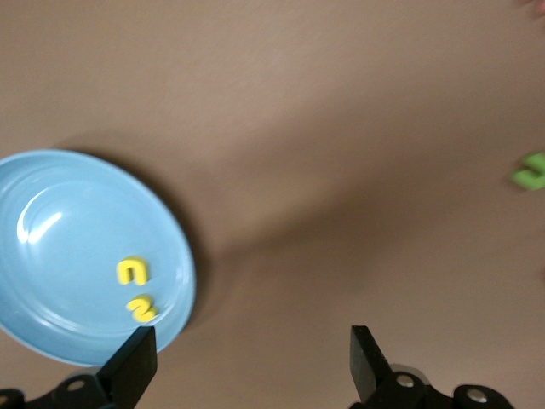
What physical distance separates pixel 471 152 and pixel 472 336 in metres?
0.169

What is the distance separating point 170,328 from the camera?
286mm

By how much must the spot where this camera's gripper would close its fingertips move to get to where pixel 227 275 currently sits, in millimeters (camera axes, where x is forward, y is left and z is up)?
(126, 31, 3)

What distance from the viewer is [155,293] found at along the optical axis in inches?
11.53

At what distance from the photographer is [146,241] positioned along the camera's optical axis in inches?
10.90

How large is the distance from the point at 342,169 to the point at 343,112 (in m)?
0.044

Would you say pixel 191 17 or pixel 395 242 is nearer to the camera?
pixel 191 17

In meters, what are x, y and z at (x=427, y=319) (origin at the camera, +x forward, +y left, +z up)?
(0.295, -0.137, -0.100)

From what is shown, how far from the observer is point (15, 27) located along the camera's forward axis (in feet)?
0.782

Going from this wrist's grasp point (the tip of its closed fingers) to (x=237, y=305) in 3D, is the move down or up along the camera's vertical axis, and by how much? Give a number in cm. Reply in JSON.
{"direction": "down", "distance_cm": 2.6}

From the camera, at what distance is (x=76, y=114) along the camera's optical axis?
0.835ft

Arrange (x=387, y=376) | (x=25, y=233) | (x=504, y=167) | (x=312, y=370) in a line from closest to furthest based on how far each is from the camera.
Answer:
(x=387, y=376) → (x=504, y=167) → (x=25, y=233) → (x=312, y=370)

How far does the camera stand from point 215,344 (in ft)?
1.030

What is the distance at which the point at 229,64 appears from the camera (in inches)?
9.40

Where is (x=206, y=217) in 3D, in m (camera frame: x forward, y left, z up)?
(0.275, 0.057, -0.008)

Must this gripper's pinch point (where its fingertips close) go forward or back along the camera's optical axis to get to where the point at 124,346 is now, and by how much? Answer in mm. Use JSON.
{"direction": "back", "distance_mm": 35}

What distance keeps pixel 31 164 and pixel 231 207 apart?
0.155 metres

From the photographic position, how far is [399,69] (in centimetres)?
23.4

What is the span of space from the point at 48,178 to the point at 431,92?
301 millimetres

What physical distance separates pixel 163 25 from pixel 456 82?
0.214 m

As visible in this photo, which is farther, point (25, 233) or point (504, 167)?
point (25, 233)

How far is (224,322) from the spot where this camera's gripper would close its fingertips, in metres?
0.152

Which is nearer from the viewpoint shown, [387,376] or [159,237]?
[387,376]

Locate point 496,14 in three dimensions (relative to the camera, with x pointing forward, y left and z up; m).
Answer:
(0.221, -0.149, 0.131)

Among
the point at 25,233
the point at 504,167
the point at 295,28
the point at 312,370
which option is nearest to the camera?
the point at 295,28

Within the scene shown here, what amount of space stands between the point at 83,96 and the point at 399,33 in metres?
0.238

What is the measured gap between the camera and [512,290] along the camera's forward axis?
282mm
